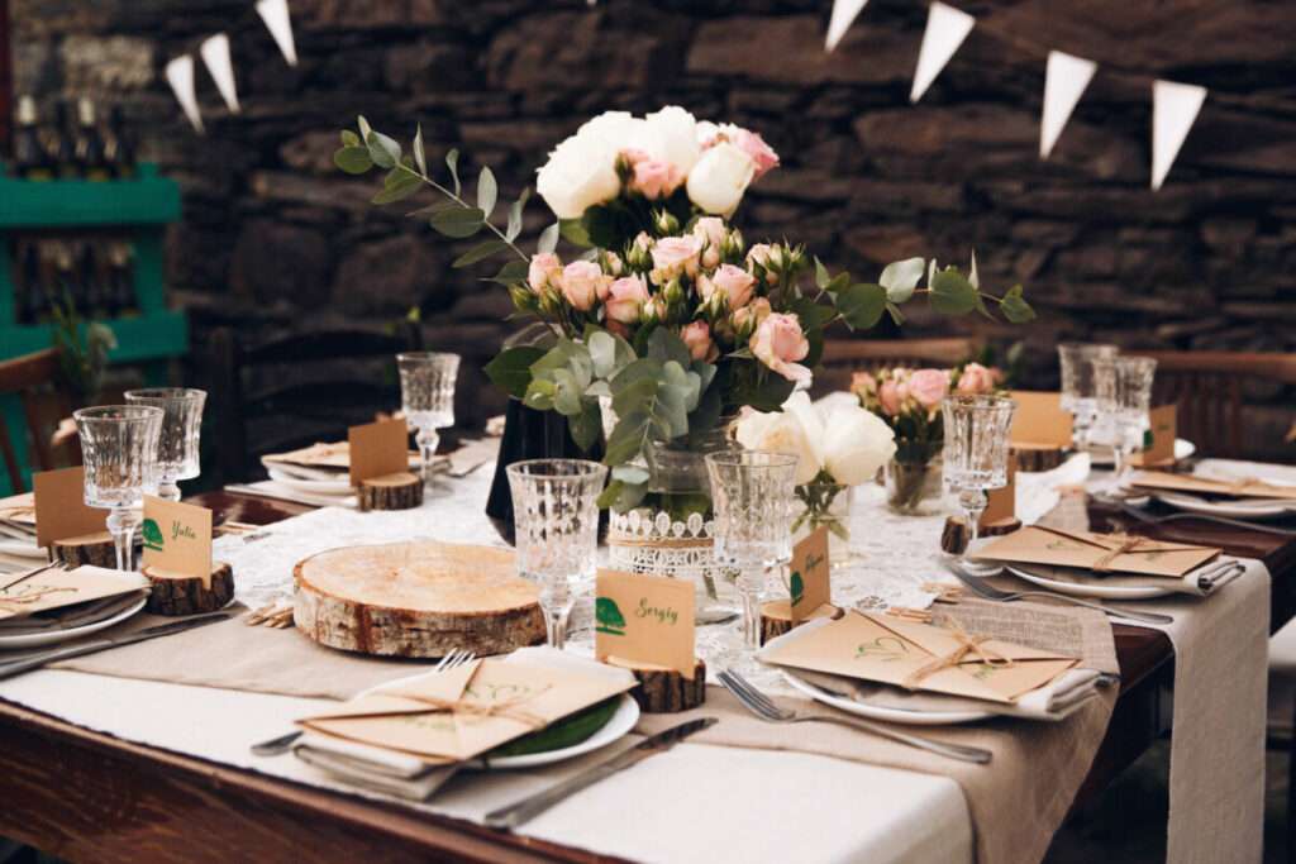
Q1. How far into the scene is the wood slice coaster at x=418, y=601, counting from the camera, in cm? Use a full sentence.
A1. The distance from the camera to the wood slice coaster at x=418, y=601 is 150 centimeters.

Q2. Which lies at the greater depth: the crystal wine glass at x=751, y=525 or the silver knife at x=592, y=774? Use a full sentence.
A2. Seen from the camera, of the crystal wine glass at x=751, y=525 and the silver knife at x=592, y=774 the further one is the crystal wine glass.

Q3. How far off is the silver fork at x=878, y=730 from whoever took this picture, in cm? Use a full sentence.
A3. In camera coordinates, the silver fork at x=878, y=730 has a depth of 135 centimeters.

